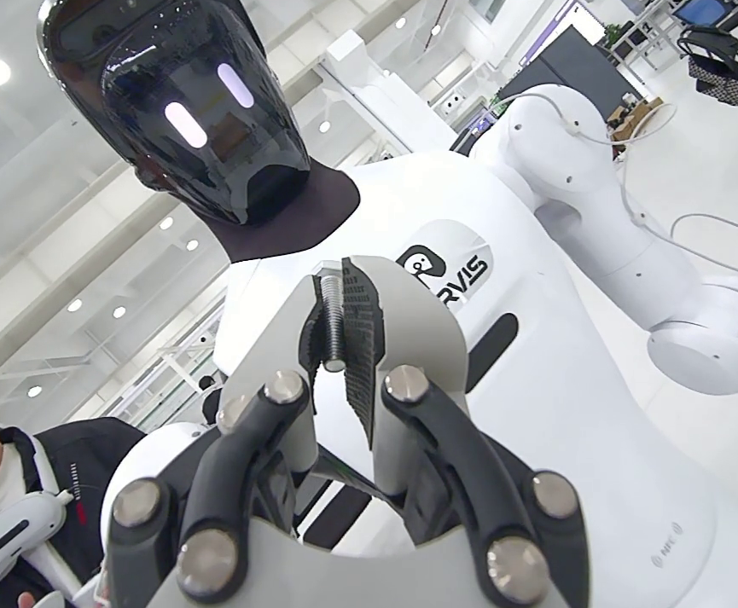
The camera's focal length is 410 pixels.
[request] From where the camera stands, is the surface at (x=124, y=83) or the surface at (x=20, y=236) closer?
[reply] the surface at (x=124, y=83)
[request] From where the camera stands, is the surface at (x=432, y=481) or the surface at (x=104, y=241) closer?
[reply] the surface at (x=432, y=481)
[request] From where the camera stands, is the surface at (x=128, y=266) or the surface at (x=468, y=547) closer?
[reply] the surface at (x=468, y=547)
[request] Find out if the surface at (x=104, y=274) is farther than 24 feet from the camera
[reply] no
